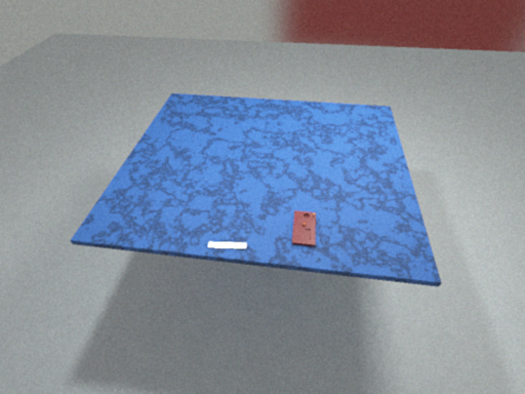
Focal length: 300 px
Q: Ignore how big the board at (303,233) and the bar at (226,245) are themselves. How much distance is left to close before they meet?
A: ~6.7 inches
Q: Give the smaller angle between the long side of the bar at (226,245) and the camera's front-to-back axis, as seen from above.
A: ~87 degrees
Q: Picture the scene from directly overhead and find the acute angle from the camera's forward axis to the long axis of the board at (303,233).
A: ~8 degrees
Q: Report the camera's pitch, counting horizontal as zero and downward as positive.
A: ~47 degrees
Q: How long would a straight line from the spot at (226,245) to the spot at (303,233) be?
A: ~11.7 inches
